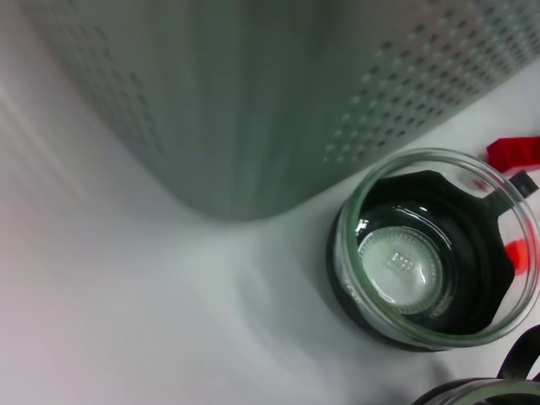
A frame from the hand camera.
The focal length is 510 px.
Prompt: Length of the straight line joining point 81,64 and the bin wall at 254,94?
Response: 0.097 m.

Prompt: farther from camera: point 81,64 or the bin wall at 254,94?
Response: Point 81,64.

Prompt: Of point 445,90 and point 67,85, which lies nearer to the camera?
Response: Point 445,90.

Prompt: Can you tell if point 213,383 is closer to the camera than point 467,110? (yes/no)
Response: Yes.

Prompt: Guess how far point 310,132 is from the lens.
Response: 0.153 m.

